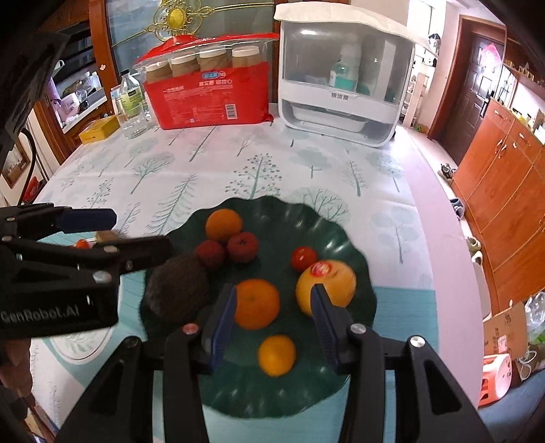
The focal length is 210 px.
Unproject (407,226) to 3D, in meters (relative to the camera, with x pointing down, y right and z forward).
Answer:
(-0.012, 0.203, 0.268)

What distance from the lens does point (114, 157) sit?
15.25 inches

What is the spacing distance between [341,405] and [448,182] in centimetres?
228.2

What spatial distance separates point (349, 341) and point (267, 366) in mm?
107

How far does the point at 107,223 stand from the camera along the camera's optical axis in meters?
0.135

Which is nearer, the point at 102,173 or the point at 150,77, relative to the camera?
the point at 150,77

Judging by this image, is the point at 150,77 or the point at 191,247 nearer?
the point at 191,247

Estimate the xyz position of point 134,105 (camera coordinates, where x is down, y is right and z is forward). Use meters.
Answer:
(-0.416, -0.448, 0.462)

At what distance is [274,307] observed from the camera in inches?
6.66

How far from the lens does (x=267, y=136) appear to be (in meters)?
0.395

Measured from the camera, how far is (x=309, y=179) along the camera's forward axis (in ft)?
1.038

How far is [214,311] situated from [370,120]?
44.1cm

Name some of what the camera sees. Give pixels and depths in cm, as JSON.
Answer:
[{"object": "red sticker", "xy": [321, 269], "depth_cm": 17.4}, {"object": "dark green wavy plate", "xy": [344, 235], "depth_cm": 22.5}, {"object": "dark brown avocado", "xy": [177, 289], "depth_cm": 15.9}]

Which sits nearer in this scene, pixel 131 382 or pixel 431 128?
pixel 131 382

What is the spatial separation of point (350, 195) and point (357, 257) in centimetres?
12.8

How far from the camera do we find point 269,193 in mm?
296

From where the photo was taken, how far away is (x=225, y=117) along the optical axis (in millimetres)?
411

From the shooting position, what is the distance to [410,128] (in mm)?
2170
